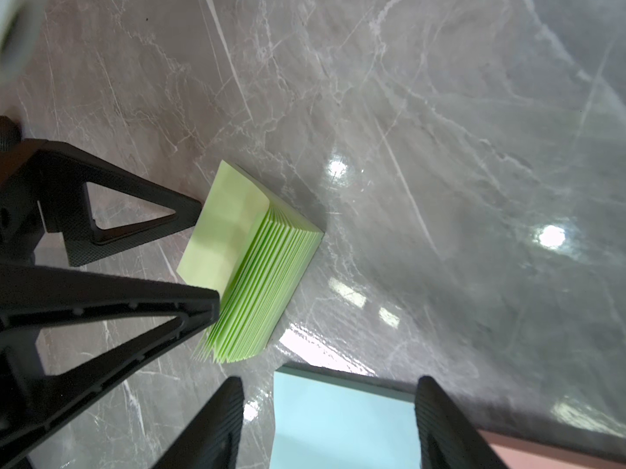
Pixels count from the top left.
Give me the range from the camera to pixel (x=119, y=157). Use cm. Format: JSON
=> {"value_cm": 24.7}
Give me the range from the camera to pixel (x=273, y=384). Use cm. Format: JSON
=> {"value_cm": 17.3}
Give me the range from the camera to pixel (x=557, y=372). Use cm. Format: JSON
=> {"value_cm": 10.5}
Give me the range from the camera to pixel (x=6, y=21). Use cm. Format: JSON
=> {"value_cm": 10.0}
